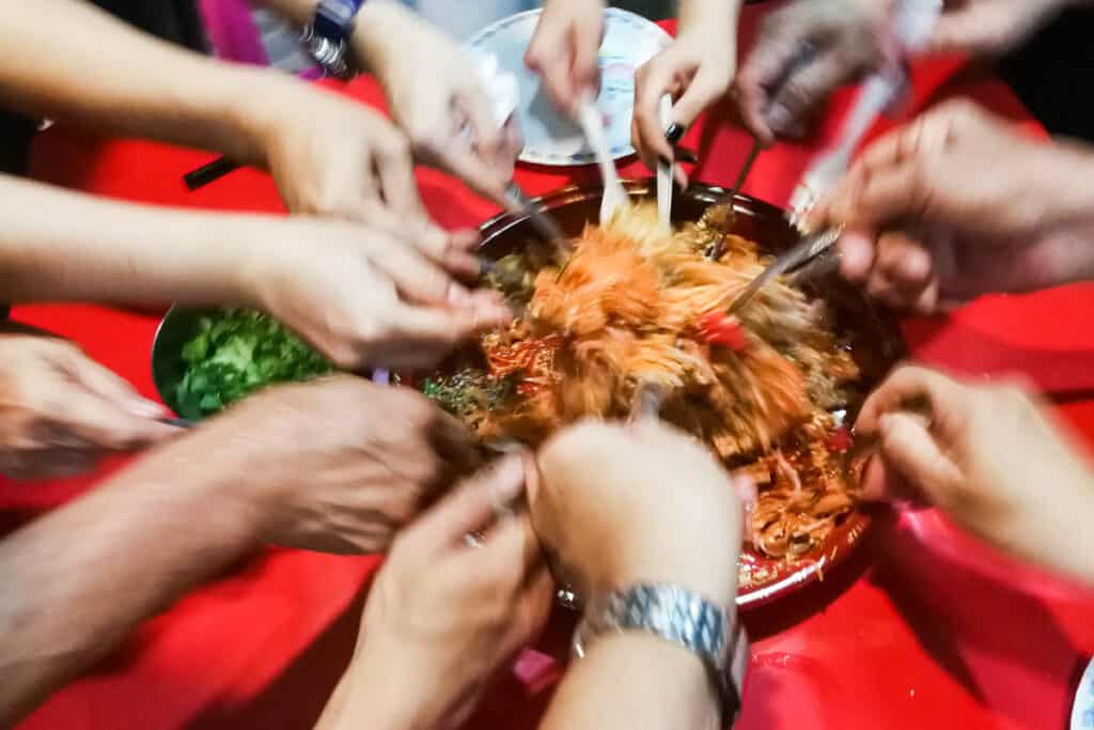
1500 millimetres — is the yusheng salad near 673,347 closer than that to the camera? Reply YES or NO.
YES
400 millimetres — is the spoon near 603,160 closer than that to the camera? Reply YES or NO.
NO
1300 millimetres — is the bowl of chopped green vegetable near 224,359 closer than that to the camera? Reply YES or NO.
YES
1000 millimetres — is the large red platter near 831,289 closer than that to the camera? Reply YES or NO.
YES
500 millimetres — is the white ceramic plate near 615,84 closer than that to the camera? Reply YES or NO.
NO
1000 millimetres — is the spot at pixel 495,385 closer than that to the camera? Reply YES or NO.
YES
